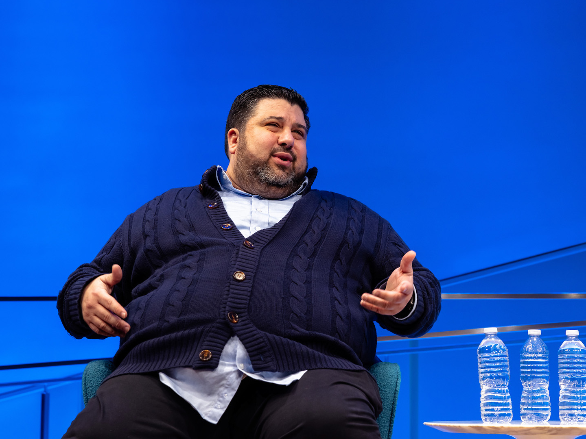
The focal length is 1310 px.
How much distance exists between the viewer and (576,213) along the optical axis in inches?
223

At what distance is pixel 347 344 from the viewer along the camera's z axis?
2.78 metres

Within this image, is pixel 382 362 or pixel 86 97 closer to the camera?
pixel 382 362

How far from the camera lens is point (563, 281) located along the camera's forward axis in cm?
550

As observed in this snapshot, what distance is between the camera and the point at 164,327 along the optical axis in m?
2.70

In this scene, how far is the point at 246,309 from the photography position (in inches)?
105

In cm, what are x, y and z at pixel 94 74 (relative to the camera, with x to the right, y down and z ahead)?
(-89, -65, 589)

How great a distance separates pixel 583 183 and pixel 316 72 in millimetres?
1315

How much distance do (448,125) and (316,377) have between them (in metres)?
3.56

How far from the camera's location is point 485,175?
5792mm

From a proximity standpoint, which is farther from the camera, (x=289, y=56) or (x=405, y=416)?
(x=289, y=56)

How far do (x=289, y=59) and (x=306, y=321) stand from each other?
3458mm

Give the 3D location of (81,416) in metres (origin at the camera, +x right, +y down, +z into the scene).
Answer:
(-0.38, 0.36, 2.38)

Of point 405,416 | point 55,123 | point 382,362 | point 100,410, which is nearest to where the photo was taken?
point 100,410

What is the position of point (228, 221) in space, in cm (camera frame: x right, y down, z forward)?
(-15, 0, 311)

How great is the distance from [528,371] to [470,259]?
63.3 inches

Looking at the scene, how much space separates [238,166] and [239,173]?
0.07 ft

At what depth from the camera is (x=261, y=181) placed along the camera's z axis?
136 inches

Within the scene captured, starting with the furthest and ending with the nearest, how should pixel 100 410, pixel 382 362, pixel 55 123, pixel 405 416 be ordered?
pixel 55 123
pixel 405 416
pixel 382 362
pixel 100 410

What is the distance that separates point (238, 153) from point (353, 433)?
145 cm

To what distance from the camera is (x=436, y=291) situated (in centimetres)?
303

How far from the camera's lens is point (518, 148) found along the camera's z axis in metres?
5.78
